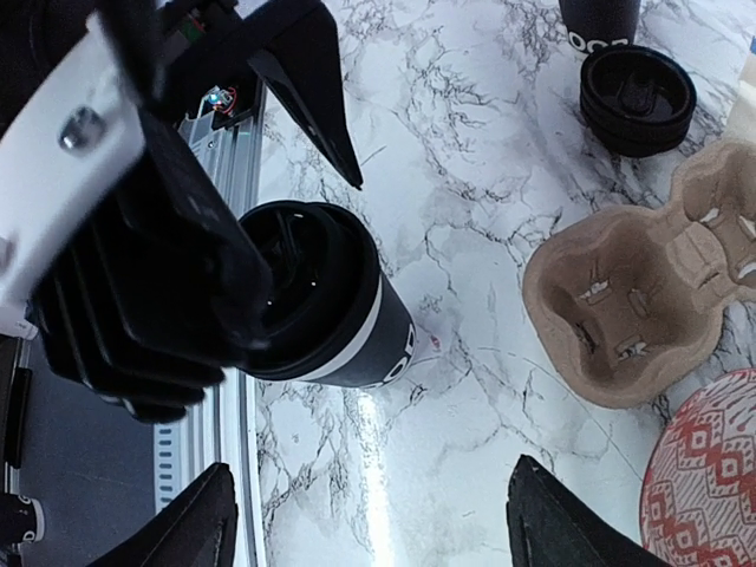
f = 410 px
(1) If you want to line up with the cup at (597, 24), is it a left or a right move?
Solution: Right.
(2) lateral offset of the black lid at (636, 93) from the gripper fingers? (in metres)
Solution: Right by 0.20 metres.
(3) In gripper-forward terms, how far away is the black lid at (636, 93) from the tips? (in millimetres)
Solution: Roughly 211 millimetres.
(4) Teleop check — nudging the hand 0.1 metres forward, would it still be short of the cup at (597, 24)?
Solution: Yes.
